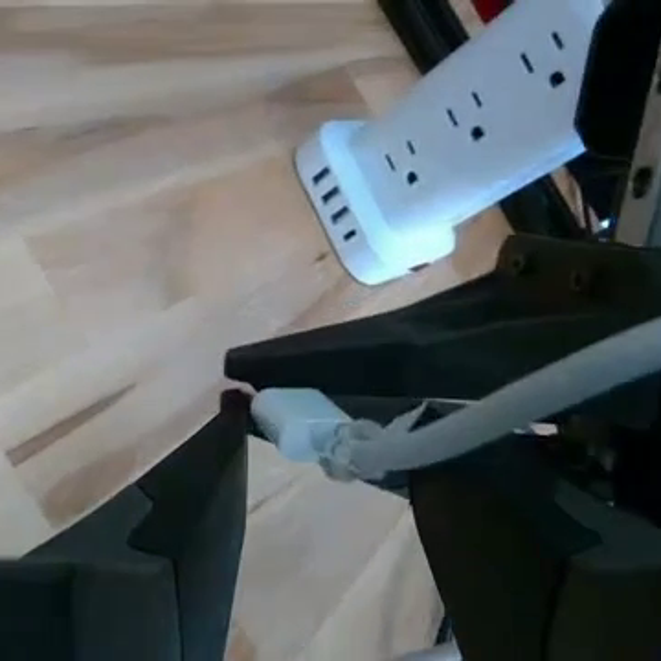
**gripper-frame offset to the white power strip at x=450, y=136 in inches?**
Right by 2.6 inches, up by 1.8 inches and forward by 7.0 inches.

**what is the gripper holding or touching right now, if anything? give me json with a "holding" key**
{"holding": "white cable connector"}

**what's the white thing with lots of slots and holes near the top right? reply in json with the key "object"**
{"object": "power strip"}

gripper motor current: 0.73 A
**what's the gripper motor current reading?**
the gripper motor current is 0.73 A.

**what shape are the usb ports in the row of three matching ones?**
they're small, narrow rectangles.

